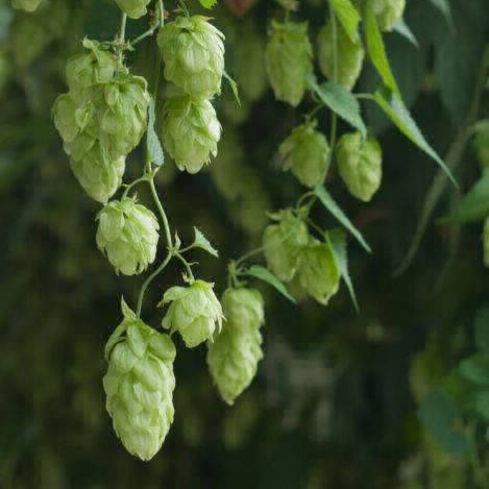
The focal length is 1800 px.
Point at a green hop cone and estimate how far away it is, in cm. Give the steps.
Location: (139, 384)
Edges: (122, 302), (145, 459)
Size in the image = √((145 - 122)² + (459 - 302)²) = 159 px
Physical size ≈ 4.8 cm
Depth = focal length × physical size / size in the image = 1800 × 4.8 / 159 = 54.3 cm
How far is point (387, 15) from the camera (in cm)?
66.2
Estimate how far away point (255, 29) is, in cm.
81.5
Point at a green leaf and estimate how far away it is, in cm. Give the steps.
Location: (409, 126)
Edges: (377, 91), (457, 186)
Size in the image = √((457 - 377)² + (186 - 91)²) = 124 px
Physical size ≈ 4.5 cm
Depth = focal length × physical size / size in the image = 1800 × 4.5 / 124 = 65.3 cm
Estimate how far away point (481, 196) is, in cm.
72.9
